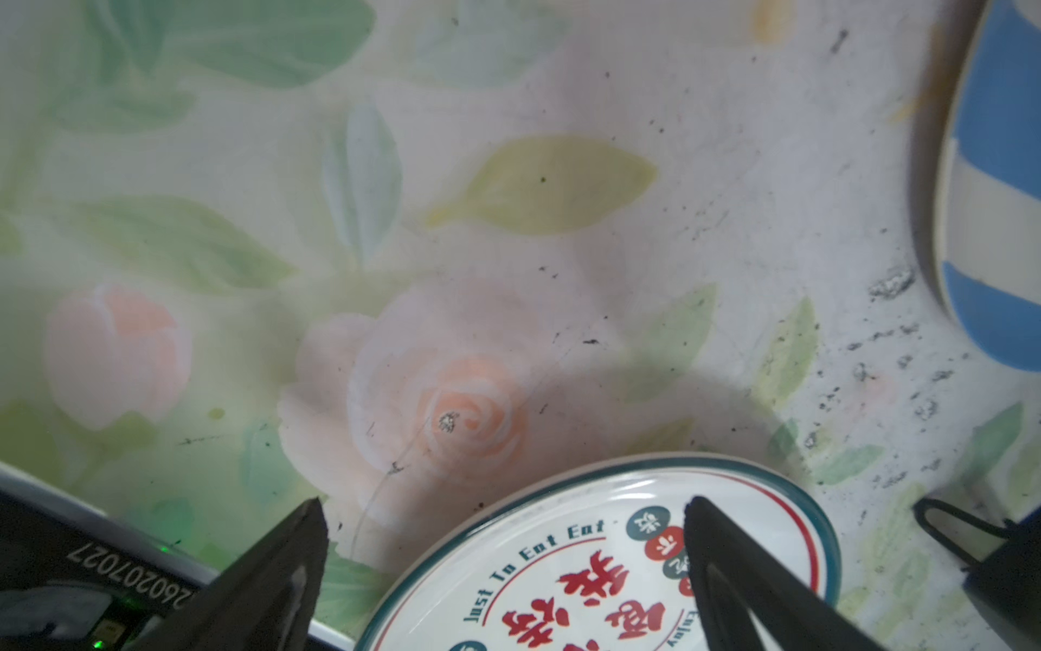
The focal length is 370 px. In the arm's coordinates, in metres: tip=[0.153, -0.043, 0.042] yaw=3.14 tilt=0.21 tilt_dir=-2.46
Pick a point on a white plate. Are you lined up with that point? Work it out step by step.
White plate: pixel (558, 575)
Spot straight below the gripper: (488, 436)
Offset right in the picture ~ 0.027 m
Offset up in the picture ~ -0.063 m
Picture right, in the arm's axes = (cos(yaw), sin(yaw)) = (cos(3.14), sin(3.14)) = (-1.000, 0.002)
Picture up, in the arm's axes = (-sin(yaw), cos(yaw)) = (-0.002, -1.000)
Move = offset right * picture right + offset up * picture up = 0.027 * (-1.000, 0.002) + (-0.063) * (-0.002, -1.000) = (-0.027, 0.063) m
Target = tip + move = (0.153, -0.043) + (-0.027, 0.063) = (0.126, 0.020) m
Distance to move = sqrt((-0.027)**2 + 0.063**2) = 0.069 m
Lined up (within 0.02 m)? 0.069 >= 0.02, so no
